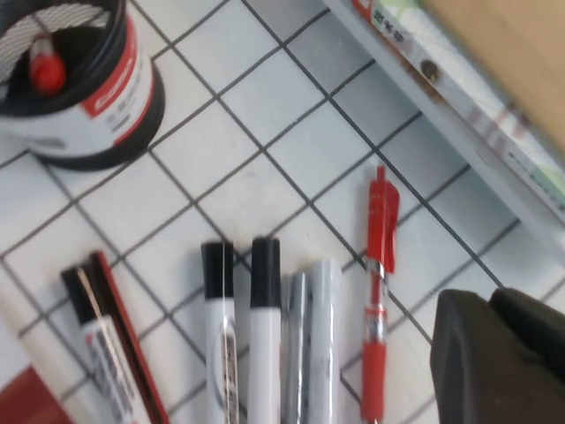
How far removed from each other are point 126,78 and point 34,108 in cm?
4.1

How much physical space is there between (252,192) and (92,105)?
9.8cm

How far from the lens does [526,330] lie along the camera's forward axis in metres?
0.094

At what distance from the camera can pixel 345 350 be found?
0.272 m

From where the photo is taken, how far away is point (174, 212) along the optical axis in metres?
0.283

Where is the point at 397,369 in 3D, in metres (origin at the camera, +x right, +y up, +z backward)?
(0.060, -0.075, -0.270)

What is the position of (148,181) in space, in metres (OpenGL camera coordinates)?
(-0.068, 0.020, -0.285)

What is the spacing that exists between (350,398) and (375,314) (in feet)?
0.145

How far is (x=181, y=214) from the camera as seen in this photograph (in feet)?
0.928

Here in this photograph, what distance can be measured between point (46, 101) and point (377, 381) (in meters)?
0.192

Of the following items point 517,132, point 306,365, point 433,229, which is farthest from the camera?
point 433,229

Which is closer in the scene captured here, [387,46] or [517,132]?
[517,132]

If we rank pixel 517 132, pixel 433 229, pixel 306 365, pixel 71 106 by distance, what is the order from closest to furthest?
1. pixel 71 106
2. pixel 517 132
3. pixel 306 365
4. pixel 433 229

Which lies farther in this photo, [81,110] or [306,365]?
[306,365]

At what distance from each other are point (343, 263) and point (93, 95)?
0.146 metres

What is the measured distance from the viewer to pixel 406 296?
27.7 cm

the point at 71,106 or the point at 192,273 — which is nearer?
the point at 71,106

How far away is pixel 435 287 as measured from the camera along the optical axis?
0.278 metres

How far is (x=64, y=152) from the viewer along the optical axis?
0.253m

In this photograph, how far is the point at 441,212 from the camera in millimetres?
285

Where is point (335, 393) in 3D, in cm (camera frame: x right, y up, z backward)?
(2.8, -8.4, -25.8)

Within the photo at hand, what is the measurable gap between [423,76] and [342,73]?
2.07 inches

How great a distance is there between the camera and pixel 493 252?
282 mm
